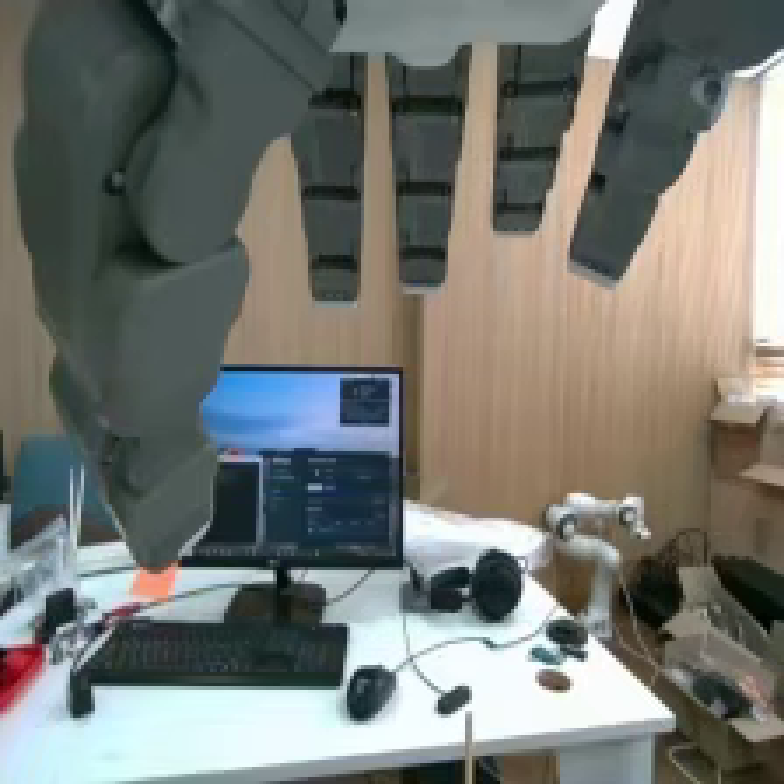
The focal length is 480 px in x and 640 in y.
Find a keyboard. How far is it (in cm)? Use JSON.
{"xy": [141, 652], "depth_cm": 84.8}
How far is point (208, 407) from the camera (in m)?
1.04
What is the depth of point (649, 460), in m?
2.97
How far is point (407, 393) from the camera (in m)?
2.77
